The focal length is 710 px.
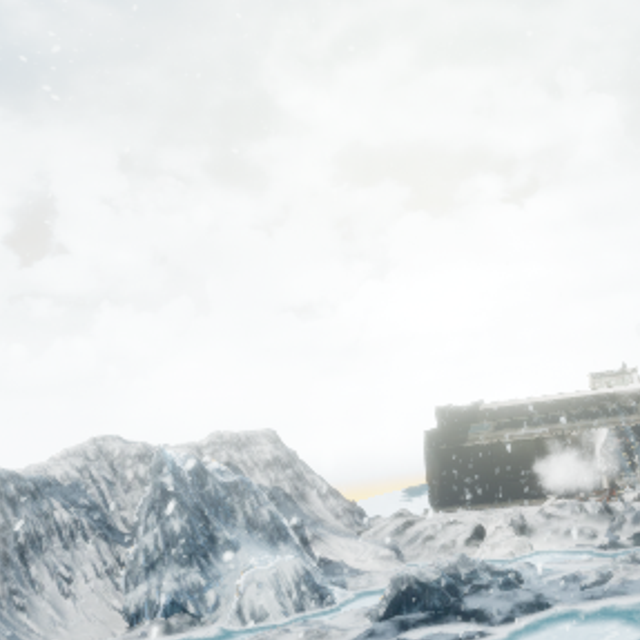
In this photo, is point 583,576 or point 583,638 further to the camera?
point 583,576

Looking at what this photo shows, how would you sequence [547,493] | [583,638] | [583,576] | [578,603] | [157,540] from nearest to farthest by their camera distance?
[583,638]
[578,603]
[583,576]
[157,540]
[547,493]

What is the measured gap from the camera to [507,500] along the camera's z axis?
35.1 m

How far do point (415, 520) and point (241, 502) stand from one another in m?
7.80

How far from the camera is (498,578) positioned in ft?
70.2

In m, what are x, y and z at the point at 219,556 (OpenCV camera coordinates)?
(-3.11, 7.81, 27.50)

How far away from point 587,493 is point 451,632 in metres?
16.0

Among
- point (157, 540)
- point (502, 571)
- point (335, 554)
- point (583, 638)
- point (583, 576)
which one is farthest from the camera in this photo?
point (335, 554)

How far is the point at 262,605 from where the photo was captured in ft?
77.4

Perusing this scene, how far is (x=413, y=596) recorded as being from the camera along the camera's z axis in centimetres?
2083

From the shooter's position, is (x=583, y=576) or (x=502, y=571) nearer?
(x=583, y=576)

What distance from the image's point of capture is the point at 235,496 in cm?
3085

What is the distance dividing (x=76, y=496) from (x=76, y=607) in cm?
508

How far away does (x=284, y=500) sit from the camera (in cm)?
3369

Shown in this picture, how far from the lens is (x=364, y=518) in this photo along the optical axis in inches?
1411

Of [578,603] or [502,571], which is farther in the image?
[502,571]

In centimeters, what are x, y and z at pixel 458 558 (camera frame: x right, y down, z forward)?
(425, 676, 2221)

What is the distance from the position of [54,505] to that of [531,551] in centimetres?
1724

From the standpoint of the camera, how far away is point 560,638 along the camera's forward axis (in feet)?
59.0

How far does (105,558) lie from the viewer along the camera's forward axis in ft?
90.4

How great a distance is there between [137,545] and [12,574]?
4.02 metres

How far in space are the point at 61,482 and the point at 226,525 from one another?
6517mm

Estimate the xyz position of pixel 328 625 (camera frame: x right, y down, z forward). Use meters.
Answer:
(0.52, 8.02, 21.57)
